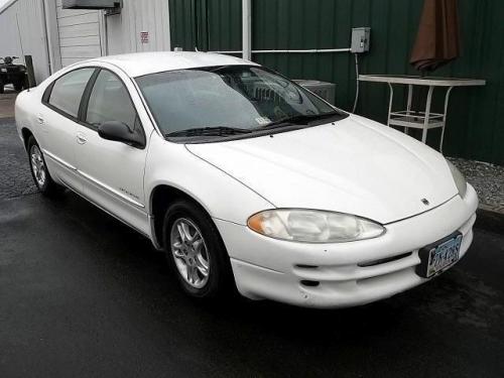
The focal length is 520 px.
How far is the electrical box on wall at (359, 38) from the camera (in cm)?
683.6
